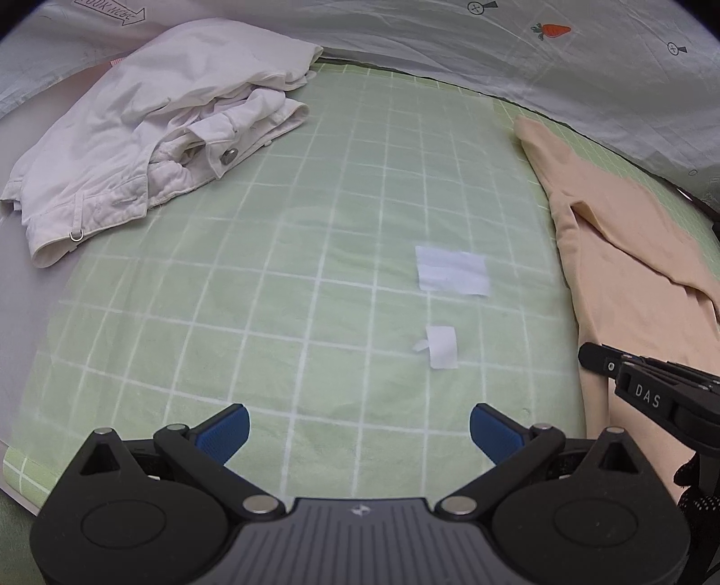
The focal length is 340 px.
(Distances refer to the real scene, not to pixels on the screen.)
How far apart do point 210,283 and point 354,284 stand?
98 mm

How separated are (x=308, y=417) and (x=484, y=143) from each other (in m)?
0.367

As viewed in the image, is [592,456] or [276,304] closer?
[592,456]

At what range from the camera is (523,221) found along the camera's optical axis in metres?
0.283

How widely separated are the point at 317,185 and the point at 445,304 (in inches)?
5.86

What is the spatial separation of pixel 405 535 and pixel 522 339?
0.202 meters

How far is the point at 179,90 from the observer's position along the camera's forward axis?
254mm

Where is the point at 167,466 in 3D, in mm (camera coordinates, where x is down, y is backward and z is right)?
(39, -78, -54)

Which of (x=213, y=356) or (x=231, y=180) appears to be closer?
(x=213, y=356)

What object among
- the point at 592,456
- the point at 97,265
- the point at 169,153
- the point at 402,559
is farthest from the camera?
the point at 169,153

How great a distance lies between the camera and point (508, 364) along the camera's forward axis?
0.210 m

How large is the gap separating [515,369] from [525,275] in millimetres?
87

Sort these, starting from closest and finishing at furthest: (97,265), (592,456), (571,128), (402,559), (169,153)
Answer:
(402,559) < (592,456) < (97,265) < (169,153) < (571,128)

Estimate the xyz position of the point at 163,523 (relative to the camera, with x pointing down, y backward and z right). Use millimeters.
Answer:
(37, -48, -38)

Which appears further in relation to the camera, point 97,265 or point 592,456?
point 97,265

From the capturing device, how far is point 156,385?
0.576 ft

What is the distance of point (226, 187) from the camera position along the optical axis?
0.257 meters

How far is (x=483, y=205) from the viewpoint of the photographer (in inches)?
11.13

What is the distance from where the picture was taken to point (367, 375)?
0.196 meters

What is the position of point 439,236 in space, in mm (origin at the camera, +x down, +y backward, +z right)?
(-72, -254, 63)

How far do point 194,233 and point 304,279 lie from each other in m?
0.100

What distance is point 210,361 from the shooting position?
0.188 m

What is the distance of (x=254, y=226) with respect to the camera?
0.239m
